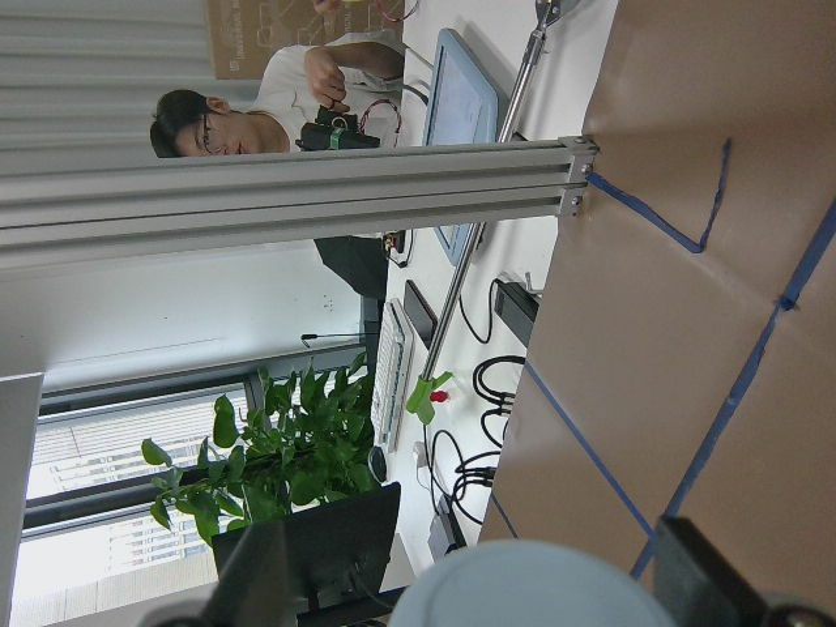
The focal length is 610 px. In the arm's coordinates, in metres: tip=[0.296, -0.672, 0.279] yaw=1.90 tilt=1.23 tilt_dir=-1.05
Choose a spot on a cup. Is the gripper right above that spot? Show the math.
Cup: at (523, 588)
Going straight down, the gripper lands: right of the picture
Offset right in the picture ≈ 0.041 m, after correcting for the viewing angle (in raw pixels, the point is left of the landing spot)
Offset up in the picture ≈ 0.017 m
Picture right, in the arm's axes = (cos(yaw), sin(yaw)) = (cos(1.90), sin(1.90)) = (-0.323, 0.946)
Picture up, in the arm's axes = (-sin(yaw), cos(yaw)) = (-0.946, -0.323)
Move = offset right · picture right + offset up · picture up = 0.041 · (-0.323, 0.946) + 0.017 · (-0.946, -0.323) = (-0.029, 0.033) m
Target = tip + move = (0.296, -0.672) + (-0.029, 0.033) = (0.267, -0.639) m
Distance to move = √((-0.029)² + 0.033²) = 0.044 m
Lined up (within 0.02 m)? 0.044 ≥ 0.02, so no
